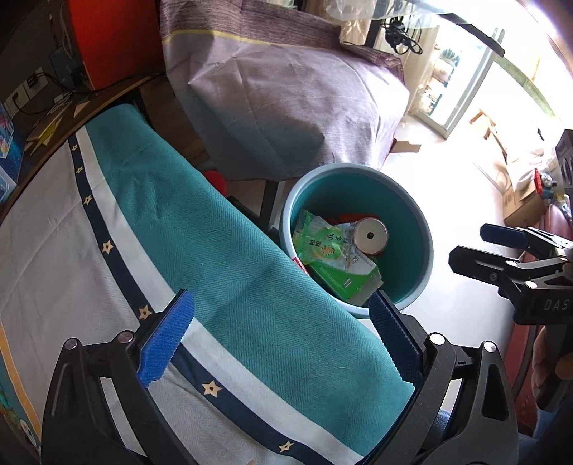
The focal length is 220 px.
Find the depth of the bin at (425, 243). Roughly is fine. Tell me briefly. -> About 282 millimetres from the camera.
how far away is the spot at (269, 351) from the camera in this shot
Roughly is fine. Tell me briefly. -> 163 millimetres from the camera.
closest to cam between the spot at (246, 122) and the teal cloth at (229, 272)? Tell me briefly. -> the teal cloth at (229, 272)
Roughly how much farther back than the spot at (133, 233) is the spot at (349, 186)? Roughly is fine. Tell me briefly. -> 162 millimetres, approximately.
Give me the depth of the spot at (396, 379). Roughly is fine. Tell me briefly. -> Estimated at 166 millimetres.
